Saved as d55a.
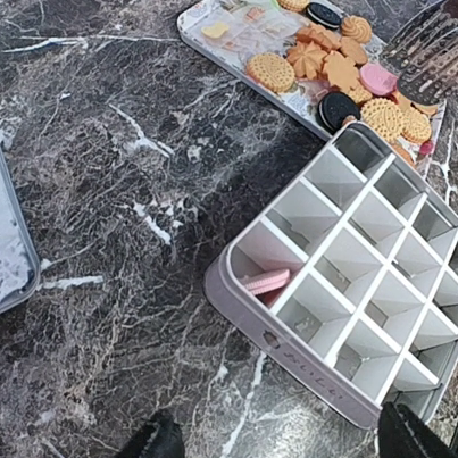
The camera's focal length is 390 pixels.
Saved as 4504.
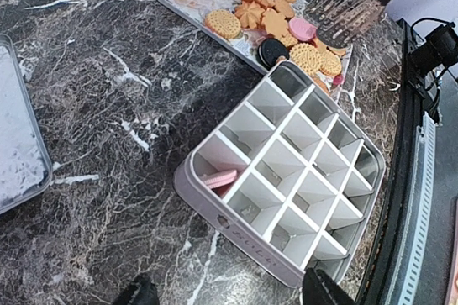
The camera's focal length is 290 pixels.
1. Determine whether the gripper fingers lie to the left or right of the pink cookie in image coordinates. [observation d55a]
left
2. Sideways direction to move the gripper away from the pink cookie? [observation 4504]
left
